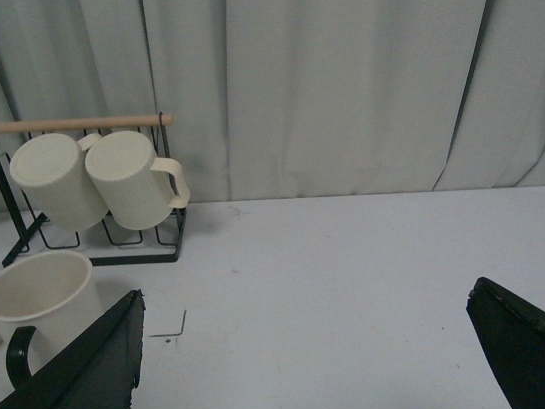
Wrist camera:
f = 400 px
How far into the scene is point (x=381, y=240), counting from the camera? roughly 559 millimeters
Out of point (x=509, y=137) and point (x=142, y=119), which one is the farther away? point (x=509, y=137)
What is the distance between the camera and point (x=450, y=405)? roughly 350 millimeters
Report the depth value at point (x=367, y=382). roughly 370 millimeters
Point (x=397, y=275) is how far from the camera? roughly 496 millimeters
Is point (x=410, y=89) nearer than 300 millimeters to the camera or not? no
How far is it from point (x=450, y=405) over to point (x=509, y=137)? roughly 420 millimeters
